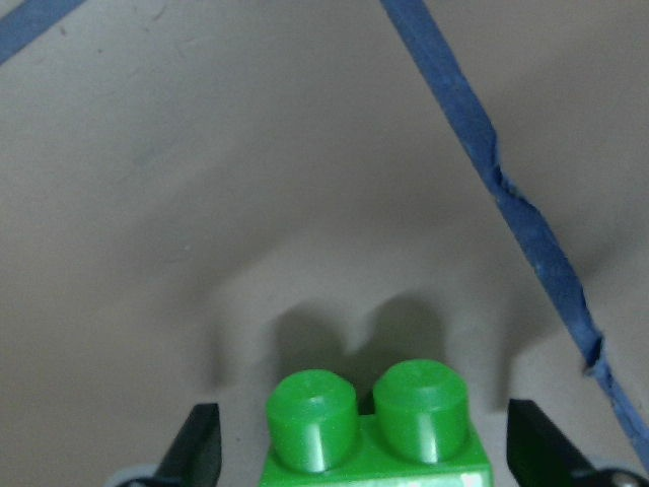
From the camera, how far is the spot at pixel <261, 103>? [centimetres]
14.0 cm, roughly.
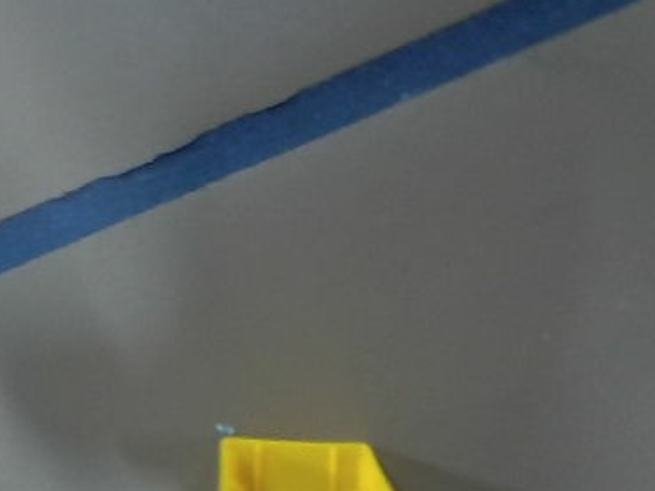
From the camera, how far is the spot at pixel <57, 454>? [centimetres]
17.4 cm, roughly.
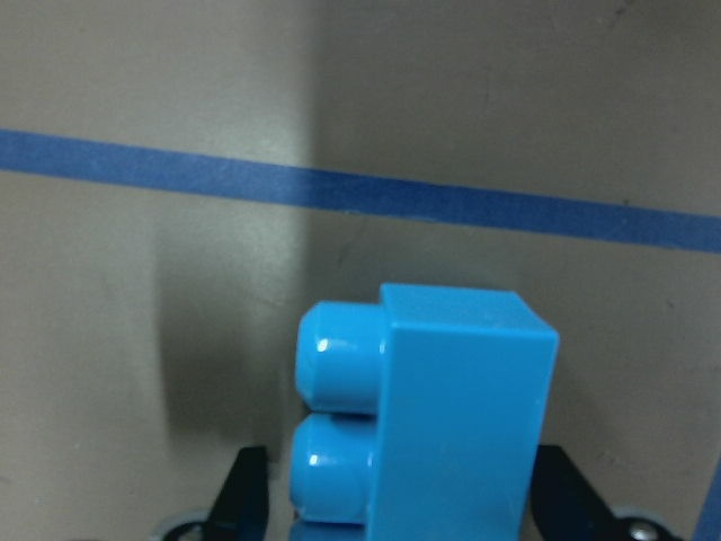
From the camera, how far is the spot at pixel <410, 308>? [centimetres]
12.0 cm, roughly.
